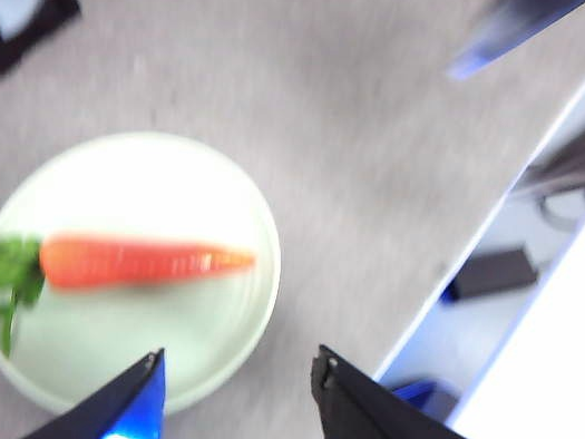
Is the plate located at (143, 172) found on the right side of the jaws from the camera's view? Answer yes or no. no
